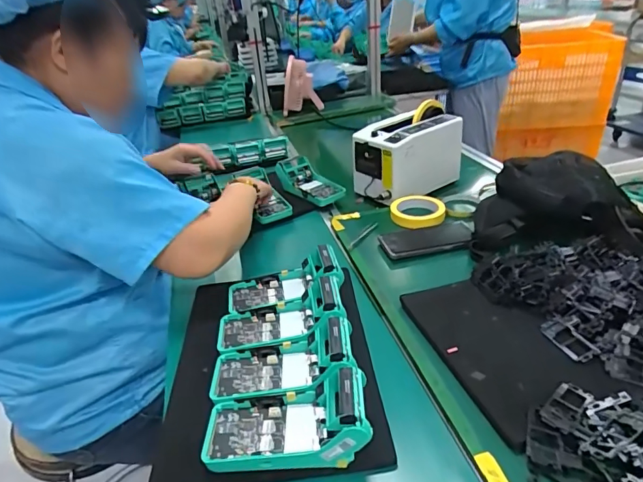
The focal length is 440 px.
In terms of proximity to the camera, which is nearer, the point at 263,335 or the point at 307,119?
the point at 263,335

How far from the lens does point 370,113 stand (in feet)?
5.726

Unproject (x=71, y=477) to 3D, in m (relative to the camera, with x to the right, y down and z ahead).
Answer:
(-0.453, 0.430, 0.803)

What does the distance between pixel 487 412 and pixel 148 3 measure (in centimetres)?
143.3

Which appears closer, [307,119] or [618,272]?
[618,272]

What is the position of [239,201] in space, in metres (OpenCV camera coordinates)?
(-0.139, -0.068, 0.754)

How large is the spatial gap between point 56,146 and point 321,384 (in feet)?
1.549

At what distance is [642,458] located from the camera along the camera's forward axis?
39.2 cm

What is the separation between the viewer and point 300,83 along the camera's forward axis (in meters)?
1.692

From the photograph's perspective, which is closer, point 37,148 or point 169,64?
point 37,148

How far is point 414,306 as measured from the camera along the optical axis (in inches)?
24.38

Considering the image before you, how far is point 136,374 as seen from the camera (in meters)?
0.752

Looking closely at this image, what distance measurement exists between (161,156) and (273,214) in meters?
0.263

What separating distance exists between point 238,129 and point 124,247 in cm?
123.4

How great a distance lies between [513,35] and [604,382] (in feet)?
6.565

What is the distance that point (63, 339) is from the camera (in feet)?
2.214

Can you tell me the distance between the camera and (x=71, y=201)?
58.2 centimetres

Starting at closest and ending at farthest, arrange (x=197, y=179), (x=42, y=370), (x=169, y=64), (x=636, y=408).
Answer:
(x=636, y=408) → (x=42, y=370) → (x=197, y=179) → (x=169, y=64)

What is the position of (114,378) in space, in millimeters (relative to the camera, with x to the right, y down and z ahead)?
(-341, 228, 731)

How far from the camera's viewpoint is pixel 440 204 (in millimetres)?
863

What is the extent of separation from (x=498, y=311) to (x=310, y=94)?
1365mm

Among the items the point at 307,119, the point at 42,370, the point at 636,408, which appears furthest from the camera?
the point at 307,119

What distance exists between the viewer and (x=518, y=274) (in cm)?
62.0
